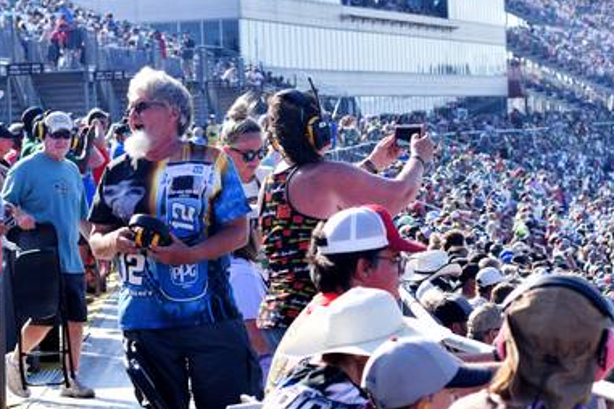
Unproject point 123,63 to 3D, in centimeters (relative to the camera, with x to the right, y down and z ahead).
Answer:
(-287, -221, 2794)

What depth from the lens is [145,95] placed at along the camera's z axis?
6.78m

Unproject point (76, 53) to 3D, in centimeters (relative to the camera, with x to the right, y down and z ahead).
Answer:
(-324, -212, 2508)

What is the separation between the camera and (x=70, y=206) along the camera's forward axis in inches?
412

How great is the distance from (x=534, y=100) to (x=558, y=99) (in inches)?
44.4

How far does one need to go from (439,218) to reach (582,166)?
113 feet

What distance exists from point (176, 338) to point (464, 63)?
6627cm

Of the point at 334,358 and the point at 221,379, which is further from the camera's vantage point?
the point at 221,379

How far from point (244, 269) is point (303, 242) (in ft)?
5.73

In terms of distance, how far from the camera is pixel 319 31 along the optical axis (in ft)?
198

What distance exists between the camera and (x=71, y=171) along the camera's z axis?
34.6ft

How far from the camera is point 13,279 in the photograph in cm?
1039

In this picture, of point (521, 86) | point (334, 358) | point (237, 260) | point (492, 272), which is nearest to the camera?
point (334, 358)

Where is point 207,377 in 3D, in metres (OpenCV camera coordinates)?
(-0.38, 0.66, 6.81)

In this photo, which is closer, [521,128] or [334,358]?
[334,358]

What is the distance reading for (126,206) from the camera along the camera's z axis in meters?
6.84

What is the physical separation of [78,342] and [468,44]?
63214 mm

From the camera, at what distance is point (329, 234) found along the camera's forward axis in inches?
232

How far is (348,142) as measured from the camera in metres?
25.4

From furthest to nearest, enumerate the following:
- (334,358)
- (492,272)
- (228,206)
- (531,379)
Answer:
(492,272) → (228,206) → (334,358) → (531,379)

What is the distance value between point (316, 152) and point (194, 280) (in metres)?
0.69

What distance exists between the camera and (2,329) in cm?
995

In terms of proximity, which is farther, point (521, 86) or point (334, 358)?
point (521, 86)
